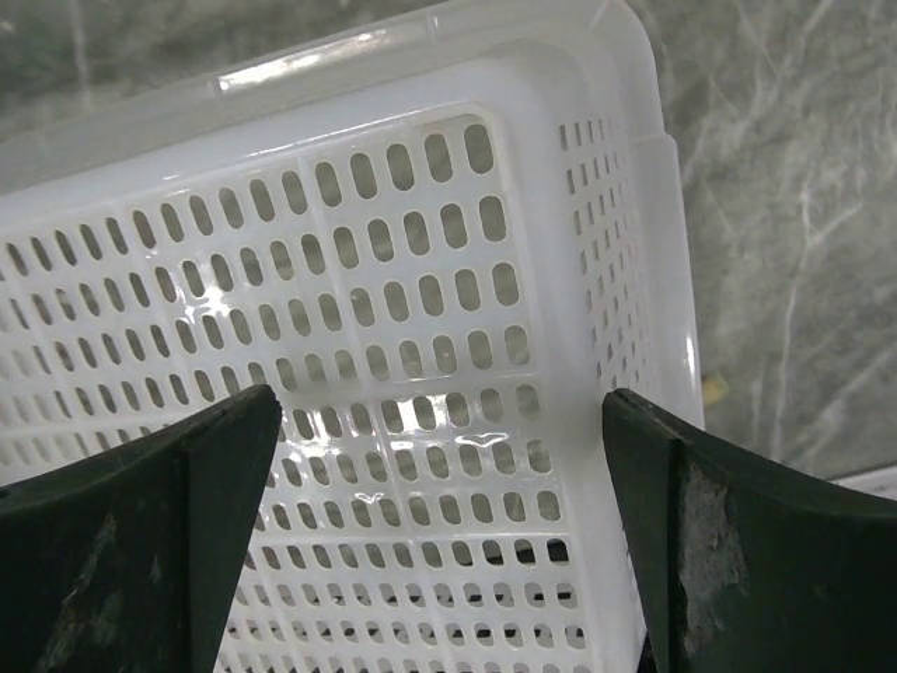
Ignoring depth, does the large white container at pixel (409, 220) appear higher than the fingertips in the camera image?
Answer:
yes
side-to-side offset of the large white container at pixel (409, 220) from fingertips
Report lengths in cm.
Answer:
left 0.9
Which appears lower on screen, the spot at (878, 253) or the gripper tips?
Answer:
the gripper tips
